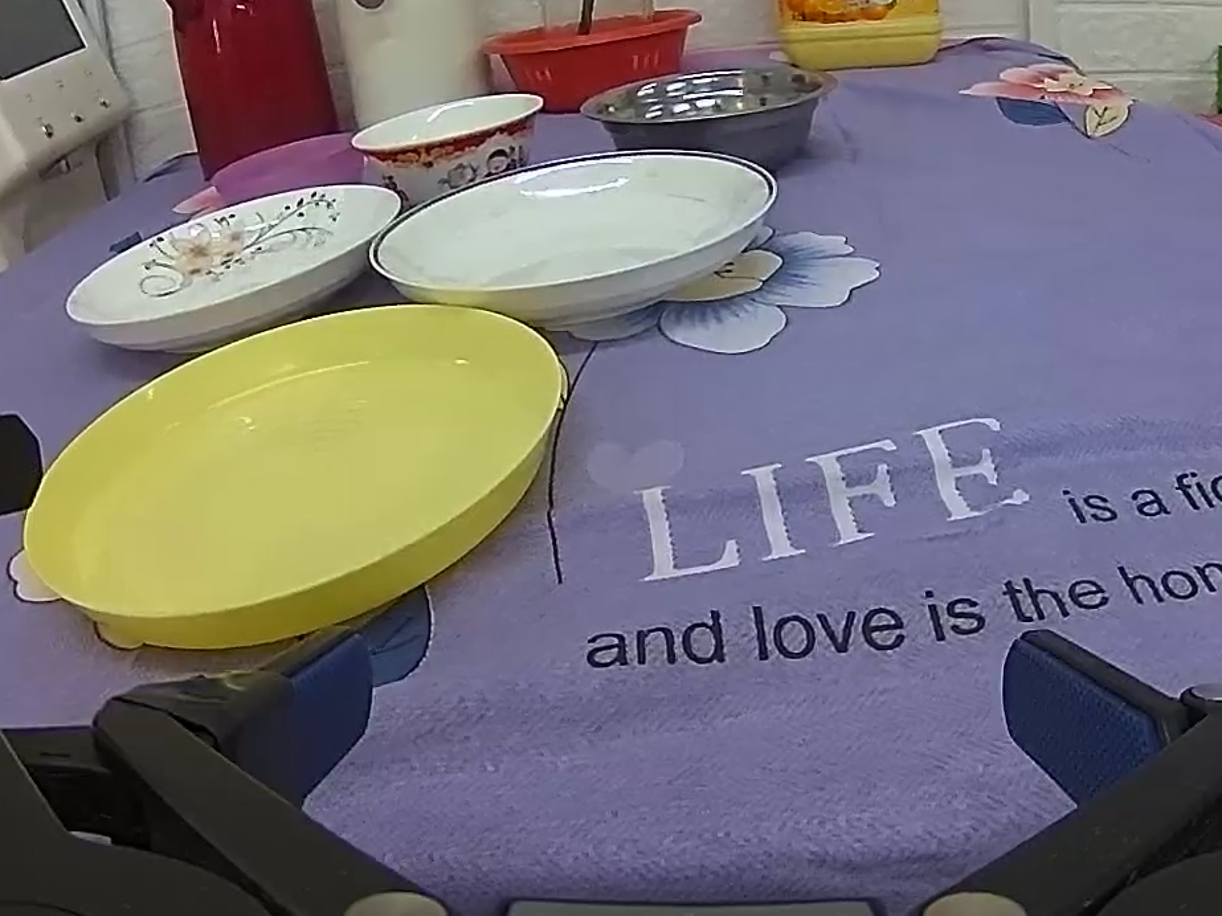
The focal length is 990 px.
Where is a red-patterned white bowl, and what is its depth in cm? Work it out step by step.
Location: (450, 144)
Endpoints: (369, 173), (535, 118)
Size in the image = √((535 - 369)² + (173 - 118)²) = 175 px
Real size ≈ 9.8 cm
Depth = focal length · real size / size in the image = 990 · 9.8 / 175 = 55.4 cm
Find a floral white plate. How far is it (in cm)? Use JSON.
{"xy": [232, 264], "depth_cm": 51.0}
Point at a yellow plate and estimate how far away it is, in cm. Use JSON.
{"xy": [298, 475], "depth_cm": 30.5}
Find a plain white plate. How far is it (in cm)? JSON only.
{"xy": [583, 237], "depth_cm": 46.1}
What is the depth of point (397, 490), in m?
0.29
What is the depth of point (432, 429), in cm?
31.9
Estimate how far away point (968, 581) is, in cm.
22.4
